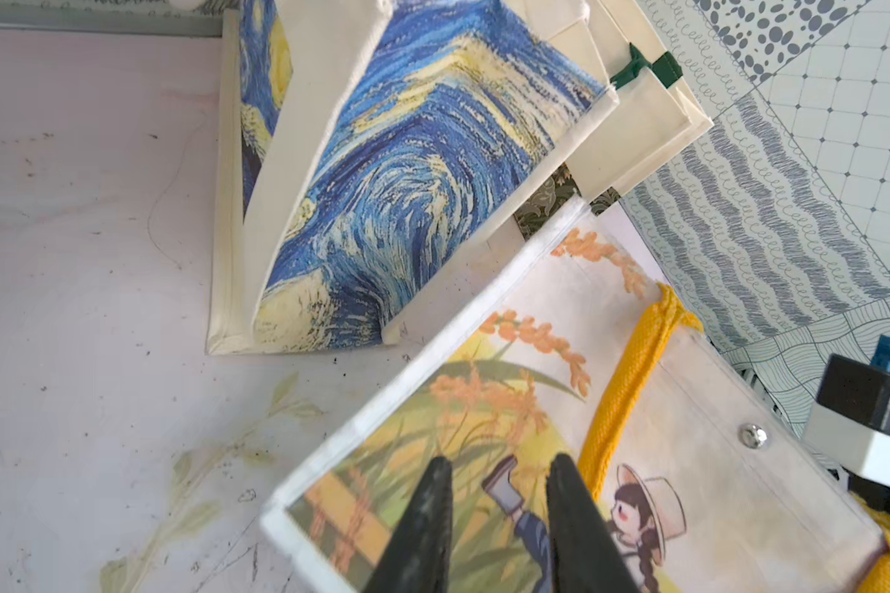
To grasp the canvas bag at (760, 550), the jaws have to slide right.
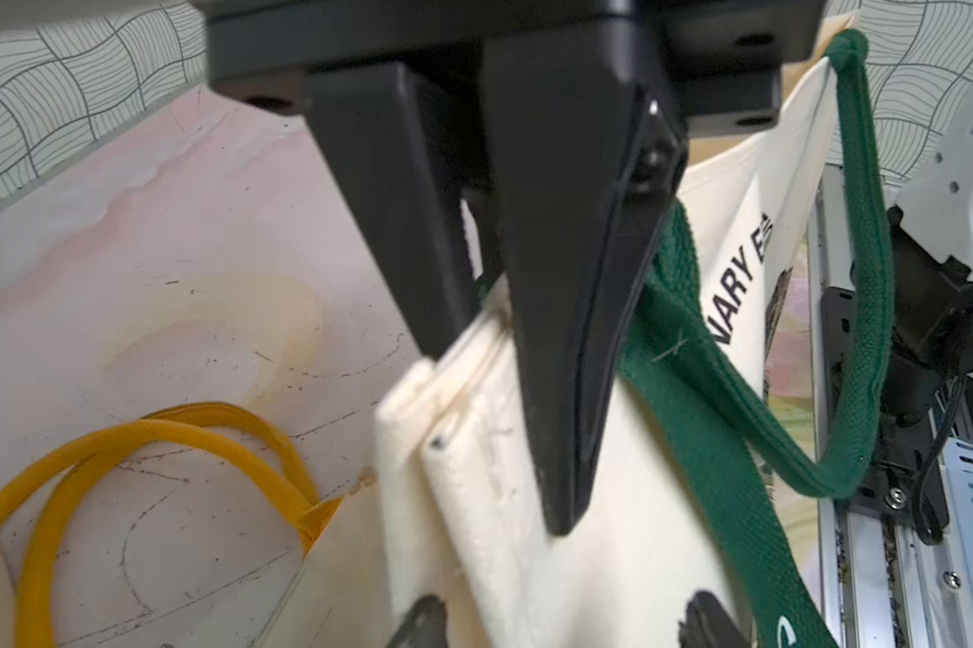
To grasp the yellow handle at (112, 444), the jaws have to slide left.
